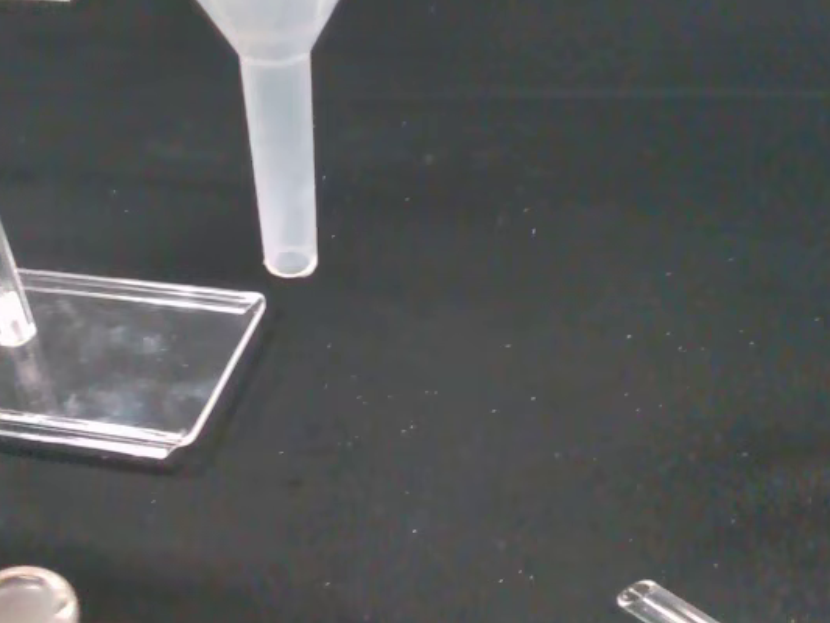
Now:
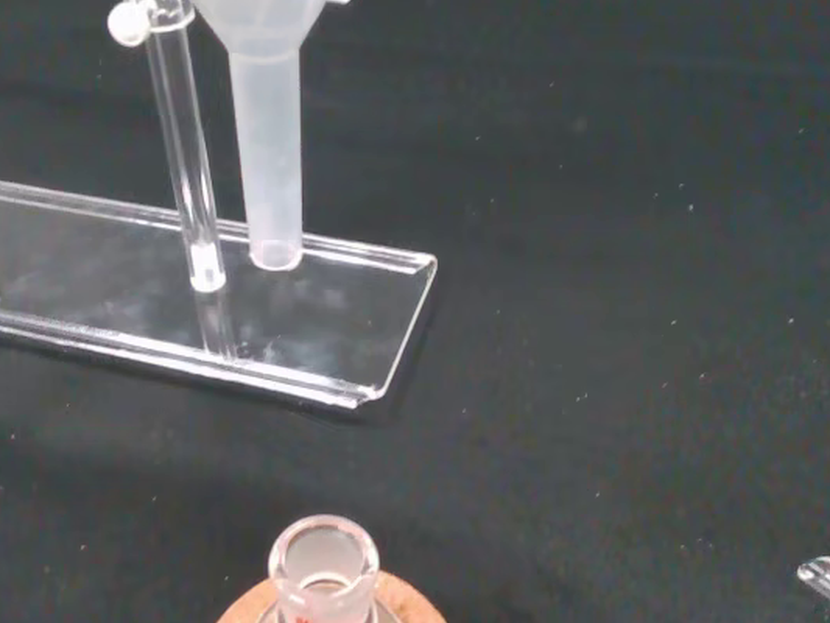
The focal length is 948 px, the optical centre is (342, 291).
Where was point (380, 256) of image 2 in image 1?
[207, 297]
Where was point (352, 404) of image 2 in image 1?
[161, 454]
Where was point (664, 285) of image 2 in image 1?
[500, 310]
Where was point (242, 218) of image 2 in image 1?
[59, 268]
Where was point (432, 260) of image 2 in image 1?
[260, 298]
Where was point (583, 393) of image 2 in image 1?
[408, 424]
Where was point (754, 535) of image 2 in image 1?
[578, 562]
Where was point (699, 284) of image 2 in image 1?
[537, 306]
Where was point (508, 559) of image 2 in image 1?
[311, 610]
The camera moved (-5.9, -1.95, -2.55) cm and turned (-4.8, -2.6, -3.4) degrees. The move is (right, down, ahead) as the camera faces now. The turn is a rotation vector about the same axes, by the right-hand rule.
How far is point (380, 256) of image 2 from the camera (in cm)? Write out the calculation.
In image 1: (207, 297)
Lens distortion: small
With the camera's turn undone = (207, 297) rotated by (4.8, 2.6, 3.4) degrees = (253, 211)
Parallax in x = 253 - 380 = -127 px
Pixels from centre = 253 - 342 = -89 px
Depth = (focal length × move right - pixels from centre × move ahead) / parallax = (948 × (-5.9) - (-89) × (-2.55)) / (-127) = (-5593.2 - 226.95) / (-127) = -5820.15 / (-127) = 45.8 cm
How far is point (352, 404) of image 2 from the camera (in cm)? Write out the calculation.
In image 1: (161, 454)
Lens distortion: small
With the camera's turn undone = (161, 454) rotated by (4.8, 2.6, 3.4) degrees = (200, 363)
Parallax in x = 200 - 352 = -152 px
Pixels from centre = 200 - 342 = -142 px
Depth = (focal length × move right - pixels from centre × move ahead) / parallax = (948 × (-5.9) - (-142) × (-2.55)) / (-152) = (-5593.2 - 362.1) / (-152) = -5955.3 / (-152) = 39.2 cm
